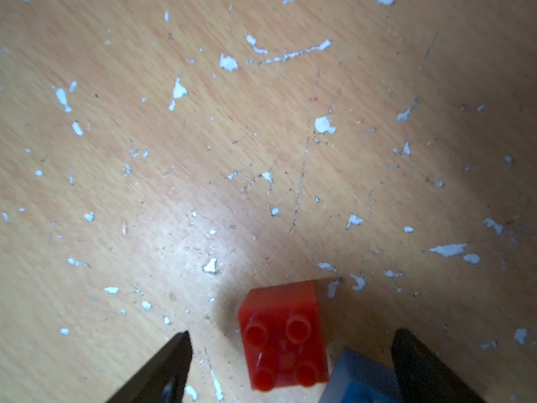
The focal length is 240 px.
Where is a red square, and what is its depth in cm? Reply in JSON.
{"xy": [278, 314], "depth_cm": 9.0}
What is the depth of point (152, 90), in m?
0.109
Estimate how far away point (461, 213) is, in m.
0.100
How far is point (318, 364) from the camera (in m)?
0.088
